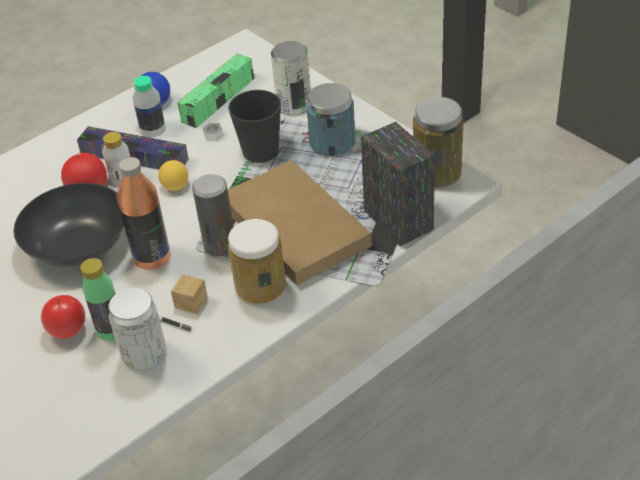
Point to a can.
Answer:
(291,76)

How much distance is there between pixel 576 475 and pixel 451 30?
167.0cm

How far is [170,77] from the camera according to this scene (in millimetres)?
2032

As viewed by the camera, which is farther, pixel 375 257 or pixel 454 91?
pixel 454 91

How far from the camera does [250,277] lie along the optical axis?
60.72 inches

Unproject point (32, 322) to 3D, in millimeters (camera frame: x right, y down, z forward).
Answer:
(-436, 125, 1589)

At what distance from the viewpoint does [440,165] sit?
170.9 centimetres

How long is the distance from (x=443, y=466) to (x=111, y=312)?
0.52 metres

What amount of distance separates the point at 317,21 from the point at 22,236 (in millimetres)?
2092

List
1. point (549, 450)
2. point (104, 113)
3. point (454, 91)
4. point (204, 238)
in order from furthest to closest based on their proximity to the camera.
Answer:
point (454, 91) → point (104, 113) → point (204, 238) → point (549, 450)

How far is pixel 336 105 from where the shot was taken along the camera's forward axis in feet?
5.77

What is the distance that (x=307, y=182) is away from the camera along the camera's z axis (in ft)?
5.69

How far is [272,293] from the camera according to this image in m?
1.57

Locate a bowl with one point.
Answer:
[69, 224]

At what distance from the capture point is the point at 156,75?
1927mm

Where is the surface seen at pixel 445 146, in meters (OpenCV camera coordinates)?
(0.201, -0.150, 1.682)

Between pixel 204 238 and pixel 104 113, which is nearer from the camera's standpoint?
pixel 204 238

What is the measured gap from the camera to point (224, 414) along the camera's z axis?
2.41m

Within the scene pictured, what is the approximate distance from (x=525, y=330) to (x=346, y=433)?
0.894 feet
